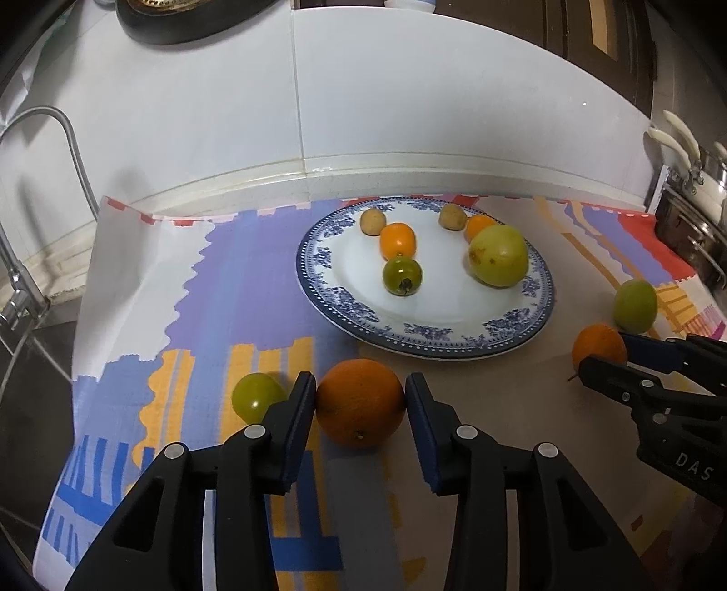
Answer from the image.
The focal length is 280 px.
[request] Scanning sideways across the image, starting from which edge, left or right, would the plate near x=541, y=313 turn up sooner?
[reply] right
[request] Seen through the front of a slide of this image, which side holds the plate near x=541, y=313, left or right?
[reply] right
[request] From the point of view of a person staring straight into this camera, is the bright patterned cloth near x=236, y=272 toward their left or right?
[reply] right
